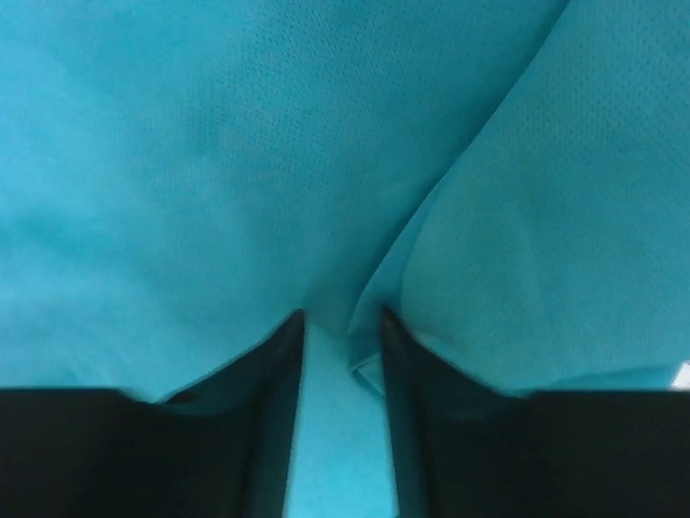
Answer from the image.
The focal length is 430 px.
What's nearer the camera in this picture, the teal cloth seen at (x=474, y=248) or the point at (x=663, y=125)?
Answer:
point at (x=663, y=125)
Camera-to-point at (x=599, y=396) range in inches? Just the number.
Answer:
1.3
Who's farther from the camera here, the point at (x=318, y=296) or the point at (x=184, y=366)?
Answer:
point at (x=184, y=366)
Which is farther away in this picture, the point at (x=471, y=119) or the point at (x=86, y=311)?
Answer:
point at (x=86, y=311)
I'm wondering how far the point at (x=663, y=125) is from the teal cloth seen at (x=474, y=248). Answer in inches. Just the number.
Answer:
2.2
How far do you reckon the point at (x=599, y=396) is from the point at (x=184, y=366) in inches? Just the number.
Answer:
7.2
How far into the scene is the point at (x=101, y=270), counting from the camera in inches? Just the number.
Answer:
6.5
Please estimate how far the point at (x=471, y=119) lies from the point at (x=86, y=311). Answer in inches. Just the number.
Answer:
6.8
